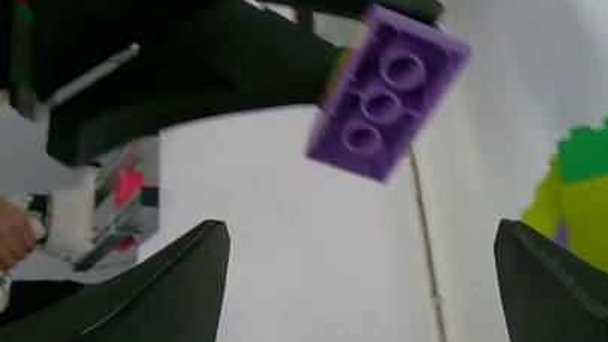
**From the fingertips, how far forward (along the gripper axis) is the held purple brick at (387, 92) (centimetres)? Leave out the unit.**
5.4

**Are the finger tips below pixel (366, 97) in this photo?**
yes

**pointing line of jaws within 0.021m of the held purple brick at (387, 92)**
yes

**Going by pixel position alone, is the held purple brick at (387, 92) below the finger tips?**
no

